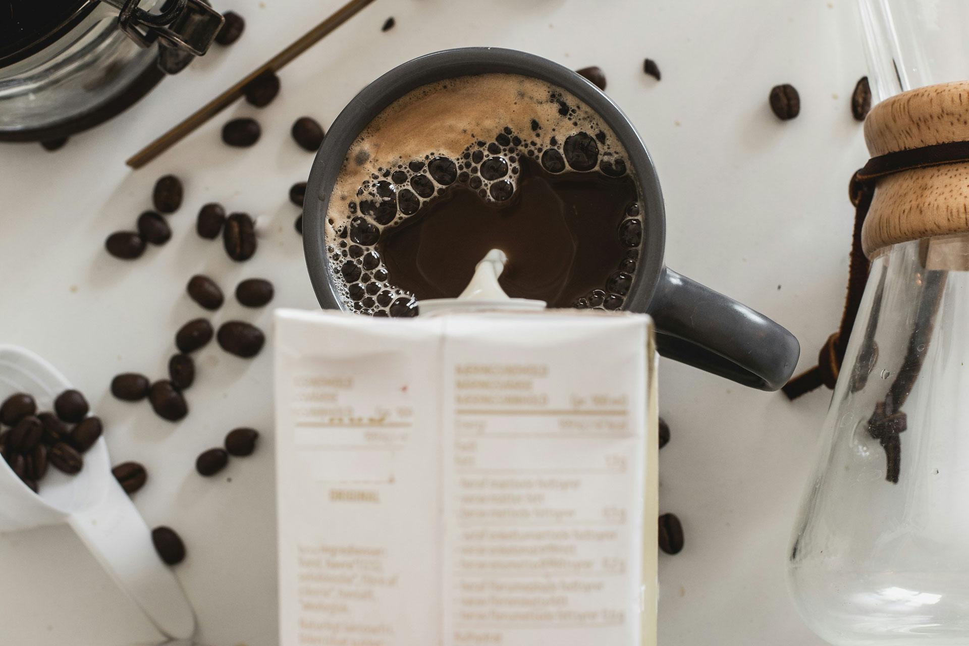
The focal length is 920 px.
When the gray ceramic mug near (655, 284) and the black coffee in mug near (484, 199) are compared by camera distance, the farther is the black coffee in mug.
The camera sees the scoop handle near (133, 561) at a depth of 0.270 m.
Comparing the point at (438, 287) and the point at (106, 495), the smaller distance from the camera belongs to the point at (438, 287).
The estimated depth of the point at (343, 396) from the camera is 0.142 m.
Along the camera's viewing axis, the point at (588, 488) is 0.142 m out.
The distance separating the black coffee in mug near (484, 199) and the gray ceramic mug near (655, 284) is roughly 0.053 m.
